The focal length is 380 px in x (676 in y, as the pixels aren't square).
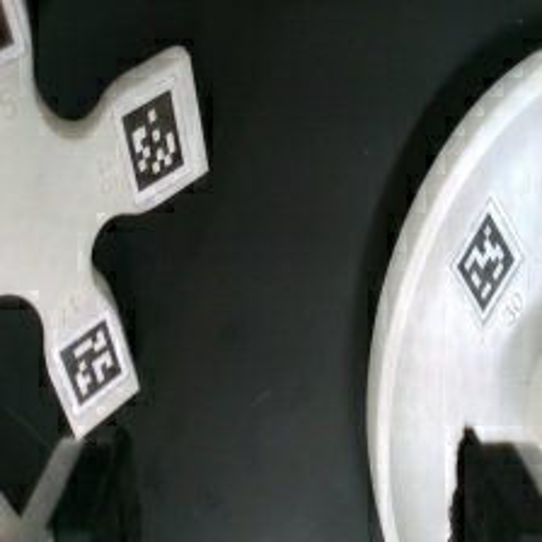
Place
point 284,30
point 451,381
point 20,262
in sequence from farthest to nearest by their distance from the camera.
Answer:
point 451,381 > point 284,30 > point 20,262

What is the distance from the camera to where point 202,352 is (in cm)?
19.5

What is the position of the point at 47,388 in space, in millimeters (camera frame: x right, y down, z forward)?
(-117, 35, 197)

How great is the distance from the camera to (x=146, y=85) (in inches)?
5.98

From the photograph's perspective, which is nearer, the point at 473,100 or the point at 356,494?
the point at 473,100

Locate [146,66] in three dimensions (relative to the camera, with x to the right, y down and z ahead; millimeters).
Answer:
(-52, -45, 155)

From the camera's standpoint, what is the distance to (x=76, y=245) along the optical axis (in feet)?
0.507

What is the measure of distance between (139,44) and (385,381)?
14.7cm

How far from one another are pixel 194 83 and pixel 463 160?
12.2 cm

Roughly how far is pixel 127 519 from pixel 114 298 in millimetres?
119

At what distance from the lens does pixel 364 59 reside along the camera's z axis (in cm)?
17.4

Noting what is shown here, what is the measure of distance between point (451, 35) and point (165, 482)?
0.617ft

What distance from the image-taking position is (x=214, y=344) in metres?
0.194

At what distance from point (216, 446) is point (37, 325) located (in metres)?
0.096

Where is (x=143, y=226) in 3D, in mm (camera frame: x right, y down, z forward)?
(-63, -11, 184)

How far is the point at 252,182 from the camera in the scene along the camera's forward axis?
0.597 ft

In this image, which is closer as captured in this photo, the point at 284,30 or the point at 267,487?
the point at 284,30

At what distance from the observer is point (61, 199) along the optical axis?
14.8 cm

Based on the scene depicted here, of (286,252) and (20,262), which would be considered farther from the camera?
(286,252)

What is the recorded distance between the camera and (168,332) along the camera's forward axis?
193 mm

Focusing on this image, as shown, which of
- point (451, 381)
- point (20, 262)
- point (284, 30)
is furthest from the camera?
point (451, 381)

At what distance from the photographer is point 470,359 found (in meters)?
0.192

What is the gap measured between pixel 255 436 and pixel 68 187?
0.111 metres
